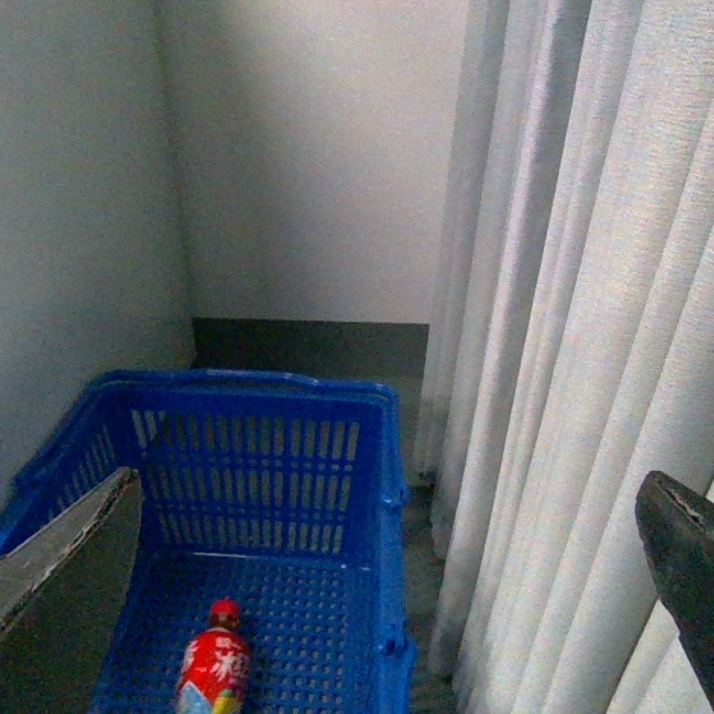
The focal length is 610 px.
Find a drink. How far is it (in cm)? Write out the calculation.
Location: (214, 666)
Endpoints: (184, 653), (249, 660)
Span in the image = sqrt((249 - 184)^2 + (660 - 653)^2) = 65 px
Actual span ≈ 6.4 cm
Depth = focal length * actual span / span in the image = 610 * 6.4 / 65 = 60.1 cm
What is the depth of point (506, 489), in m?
0.517
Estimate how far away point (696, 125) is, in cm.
25.7
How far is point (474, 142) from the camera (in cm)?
60.3
